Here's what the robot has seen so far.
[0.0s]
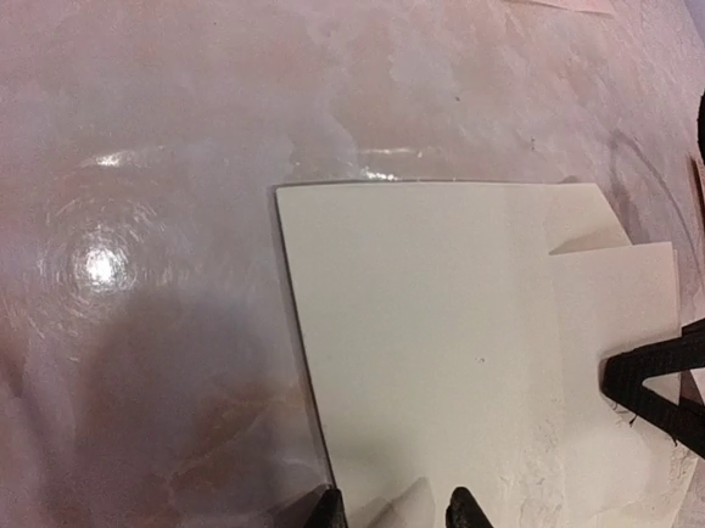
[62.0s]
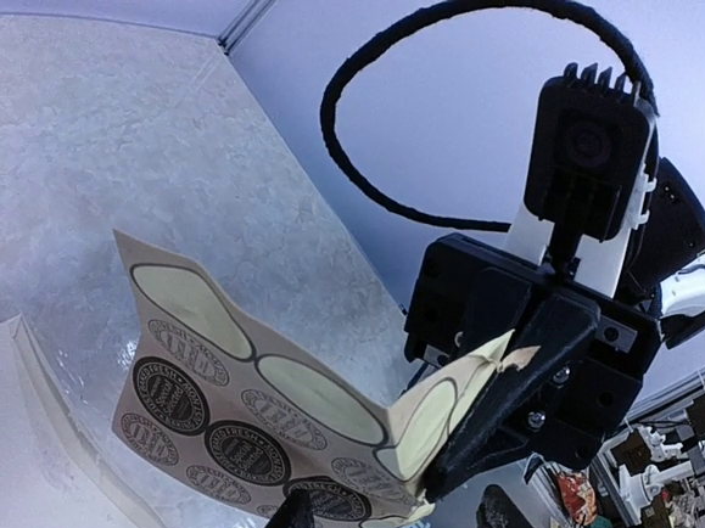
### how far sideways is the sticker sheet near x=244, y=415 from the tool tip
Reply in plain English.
Centering the tool tip on the sticker sheet near x=244, y=415 calls for a sideways translation of 3.7 cm to the left.

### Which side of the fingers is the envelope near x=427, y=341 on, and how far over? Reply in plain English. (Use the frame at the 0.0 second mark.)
I need to move sideways to line up with the envelope near x=427, y=341, and the move is 0.8 cm to the right.

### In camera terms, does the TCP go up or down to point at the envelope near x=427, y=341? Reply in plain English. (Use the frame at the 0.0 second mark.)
Per the wrist feed, pointing the jaws at the envelope near x=427, y=341 needs a move up.

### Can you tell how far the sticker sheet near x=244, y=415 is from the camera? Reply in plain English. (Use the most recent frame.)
The sticker sheet near x=244, y=415 is at a depth of 9.9 cm.

